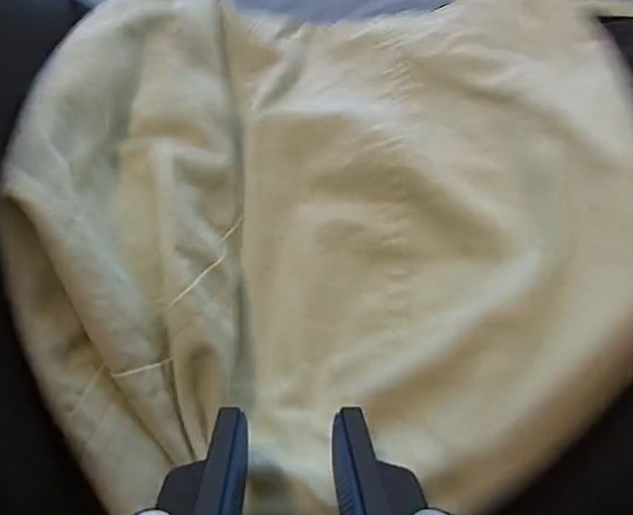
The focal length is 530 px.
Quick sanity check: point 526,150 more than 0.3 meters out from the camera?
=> no
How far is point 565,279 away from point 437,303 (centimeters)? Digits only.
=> 3.9
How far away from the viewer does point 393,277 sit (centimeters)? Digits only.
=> 16.0
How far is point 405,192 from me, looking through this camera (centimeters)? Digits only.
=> 17.3
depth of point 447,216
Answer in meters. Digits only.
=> 0.165
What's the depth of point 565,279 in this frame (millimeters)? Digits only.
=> 140
